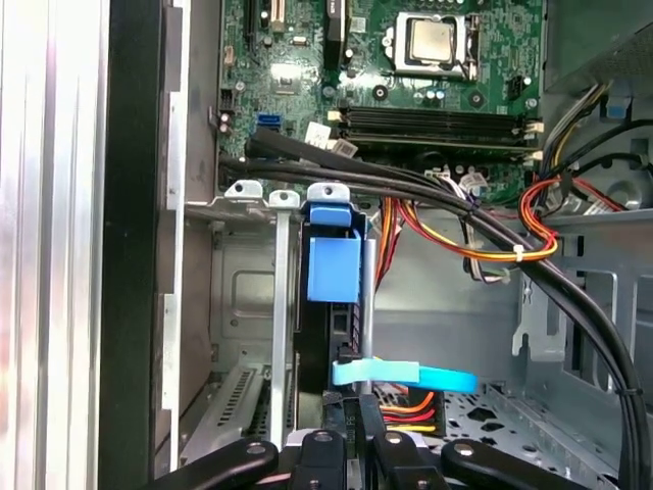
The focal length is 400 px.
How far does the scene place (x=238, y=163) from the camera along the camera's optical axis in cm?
26.4

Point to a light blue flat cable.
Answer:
[404,375]

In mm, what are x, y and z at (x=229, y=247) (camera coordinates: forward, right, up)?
(315, -76, 2)

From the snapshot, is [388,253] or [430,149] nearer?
[388,253]

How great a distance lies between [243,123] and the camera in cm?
30.2

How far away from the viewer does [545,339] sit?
27.2 centimetres

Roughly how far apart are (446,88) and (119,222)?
260 millimetres

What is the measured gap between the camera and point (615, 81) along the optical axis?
297 mm

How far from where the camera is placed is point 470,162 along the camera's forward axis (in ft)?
0.995

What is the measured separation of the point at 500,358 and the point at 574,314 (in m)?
0.128

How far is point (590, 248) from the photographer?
0.253 m

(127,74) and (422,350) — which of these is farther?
(422,350)

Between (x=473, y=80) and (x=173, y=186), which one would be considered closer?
(x=173, y=186)

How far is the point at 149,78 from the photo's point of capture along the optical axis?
14.3cm

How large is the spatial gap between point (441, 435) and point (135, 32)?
0.660 ft

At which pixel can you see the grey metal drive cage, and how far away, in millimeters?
(245, 296), 316 millimeters

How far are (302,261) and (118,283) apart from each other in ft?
0.228

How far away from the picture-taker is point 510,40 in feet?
1.023

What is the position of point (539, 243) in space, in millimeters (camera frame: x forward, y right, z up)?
(275, 146, 5)
